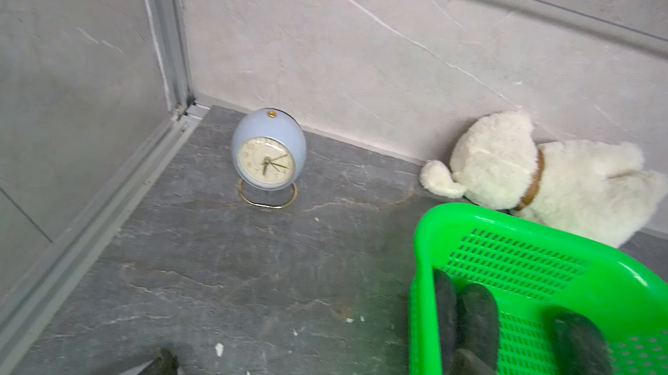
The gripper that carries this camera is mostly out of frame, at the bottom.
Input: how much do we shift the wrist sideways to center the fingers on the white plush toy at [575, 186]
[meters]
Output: Roughly 0.335 m to the right.
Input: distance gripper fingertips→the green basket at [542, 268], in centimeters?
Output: I estimate 32.3 cm.
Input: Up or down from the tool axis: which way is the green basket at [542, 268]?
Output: You'd move down.
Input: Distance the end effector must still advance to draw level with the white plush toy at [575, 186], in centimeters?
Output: About 27.0 cm.
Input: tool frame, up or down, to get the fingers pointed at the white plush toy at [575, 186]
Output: The gripper should go down.
